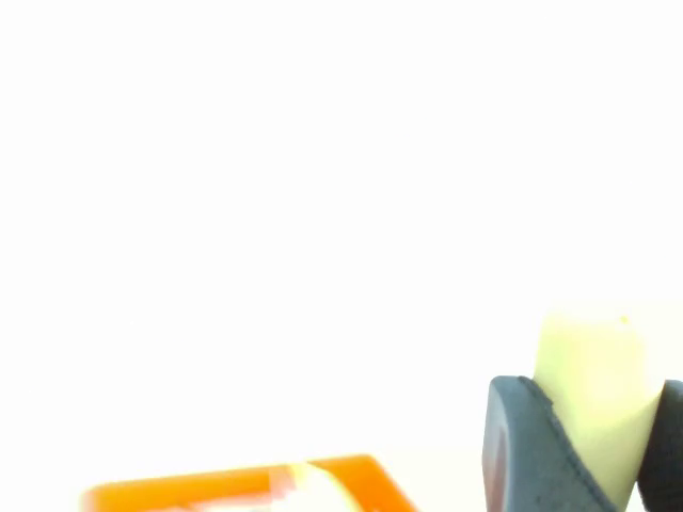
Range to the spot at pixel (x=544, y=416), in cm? 9.4 centimeters
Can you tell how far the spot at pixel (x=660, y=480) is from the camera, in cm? 10.6 centimeters
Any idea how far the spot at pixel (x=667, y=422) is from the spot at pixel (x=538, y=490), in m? 0.041 meters
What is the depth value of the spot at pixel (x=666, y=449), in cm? 10.5 centimeters
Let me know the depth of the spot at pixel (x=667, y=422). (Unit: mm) 104 millimeters
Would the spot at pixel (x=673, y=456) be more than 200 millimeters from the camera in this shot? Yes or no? no
